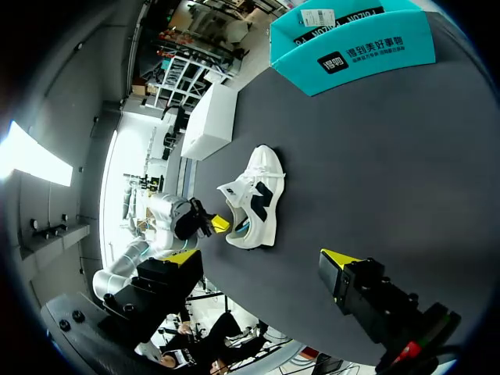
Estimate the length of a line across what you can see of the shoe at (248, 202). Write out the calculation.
Real size ≈ 27.5 cm
Opposite edges: (240, 247), (258, 147)
Apparent size = sqrt((258 - 240)^2 + (247 - 147)^2) = 102 px
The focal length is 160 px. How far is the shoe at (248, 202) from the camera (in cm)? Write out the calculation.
Depth = focal length * real size / apparent size = 160 * 27.5 / 102 = 43.1 cm
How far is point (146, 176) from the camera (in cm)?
150.2
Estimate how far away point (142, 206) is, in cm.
359.9
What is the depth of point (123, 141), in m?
3.328
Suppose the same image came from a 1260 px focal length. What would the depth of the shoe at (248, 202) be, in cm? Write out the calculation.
Depth = focal length * real size / apparent size = 1260 * 27.5 / 102 = 339.7 cm
